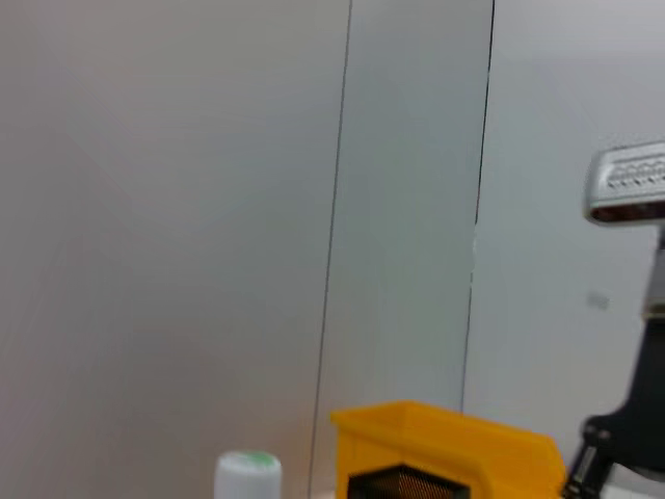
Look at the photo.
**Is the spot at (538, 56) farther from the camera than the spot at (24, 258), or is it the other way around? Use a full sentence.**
From the camera's viewpoint, the farther of the spot at (538, 56) and the spot at (24, 258) is the spot at (538, 56).

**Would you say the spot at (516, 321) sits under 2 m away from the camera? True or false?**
true

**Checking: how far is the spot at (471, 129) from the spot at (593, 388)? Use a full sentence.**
The segment joining the spot at (471, 129) and the spot at (593, 388) has a length of 0.449 m.

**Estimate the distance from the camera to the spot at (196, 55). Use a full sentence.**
The spot at (196, 55) sits 0.574 m from the camera.

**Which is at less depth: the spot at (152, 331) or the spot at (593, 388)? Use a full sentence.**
Comparing the spot at (152, 331) and the spot at (593, 388), the smaller distance from the camera belongs to the spot at (152, 331).

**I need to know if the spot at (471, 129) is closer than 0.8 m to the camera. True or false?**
false

